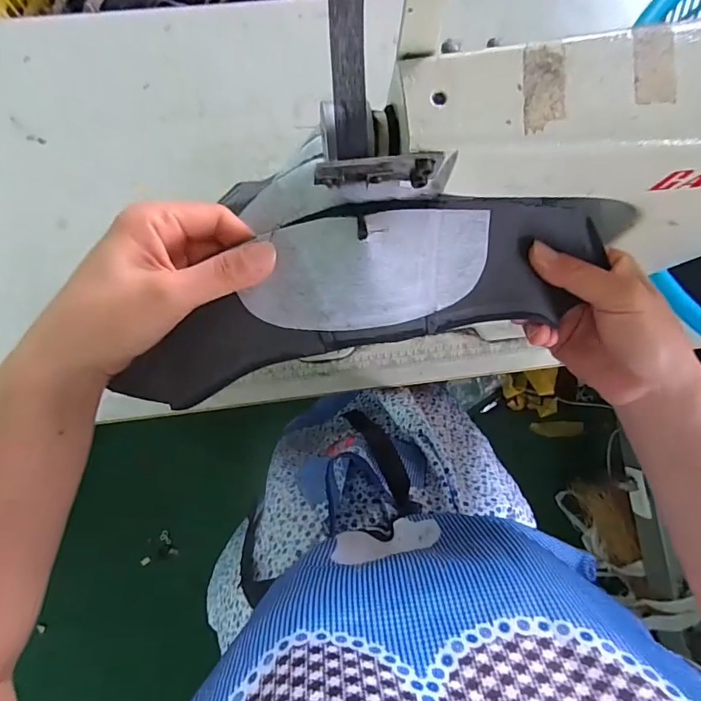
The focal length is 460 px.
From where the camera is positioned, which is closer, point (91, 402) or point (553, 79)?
point (553, 79)

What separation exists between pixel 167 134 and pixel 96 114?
0.299 ft

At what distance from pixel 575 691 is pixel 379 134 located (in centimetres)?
26.7

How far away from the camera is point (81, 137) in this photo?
2.014ft

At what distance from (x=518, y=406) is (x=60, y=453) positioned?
125.0 centimetres

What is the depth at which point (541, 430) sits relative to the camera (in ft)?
4.27

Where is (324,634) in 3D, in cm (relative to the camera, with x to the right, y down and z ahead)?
(-1.3, 13.7, 22.3)

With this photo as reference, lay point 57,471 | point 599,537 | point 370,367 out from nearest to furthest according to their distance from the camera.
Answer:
point 57,471 → point 370,367 → point 599,537

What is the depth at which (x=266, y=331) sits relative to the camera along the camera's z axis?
261 millimetres

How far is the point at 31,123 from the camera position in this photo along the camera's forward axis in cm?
60.1

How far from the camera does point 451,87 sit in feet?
0.70

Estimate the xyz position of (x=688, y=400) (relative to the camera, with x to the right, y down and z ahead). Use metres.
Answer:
(0.201, 0.030, 0.276)

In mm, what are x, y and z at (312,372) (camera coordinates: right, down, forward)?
(-48, 28, 593)

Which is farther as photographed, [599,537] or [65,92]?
[599,537]

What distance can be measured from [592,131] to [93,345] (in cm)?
25.8

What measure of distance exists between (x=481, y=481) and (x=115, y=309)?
1.344 feet

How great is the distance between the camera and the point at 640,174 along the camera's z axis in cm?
24.5

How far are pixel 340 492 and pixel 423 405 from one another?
228 mm

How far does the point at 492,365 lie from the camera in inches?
24.06

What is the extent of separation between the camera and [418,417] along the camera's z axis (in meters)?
0.53

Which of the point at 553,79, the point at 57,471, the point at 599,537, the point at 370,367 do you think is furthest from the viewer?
the point at 599,537

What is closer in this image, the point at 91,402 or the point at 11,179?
the point at 91,402

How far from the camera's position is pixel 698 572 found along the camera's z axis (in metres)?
0.31
